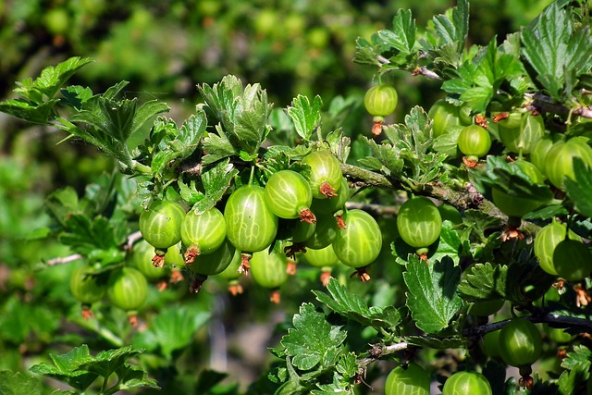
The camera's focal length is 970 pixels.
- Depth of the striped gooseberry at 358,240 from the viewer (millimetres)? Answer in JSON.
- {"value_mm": 314}
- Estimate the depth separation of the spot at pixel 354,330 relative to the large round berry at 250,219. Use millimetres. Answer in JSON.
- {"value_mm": 110}
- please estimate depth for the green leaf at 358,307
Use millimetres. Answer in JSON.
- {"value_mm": 313}
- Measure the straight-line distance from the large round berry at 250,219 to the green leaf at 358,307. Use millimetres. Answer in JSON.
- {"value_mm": 51}
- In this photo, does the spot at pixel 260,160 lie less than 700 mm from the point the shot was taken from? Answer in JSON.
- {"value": true}
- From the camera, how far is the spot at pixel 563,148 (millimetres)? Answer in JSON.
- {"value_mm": 266}
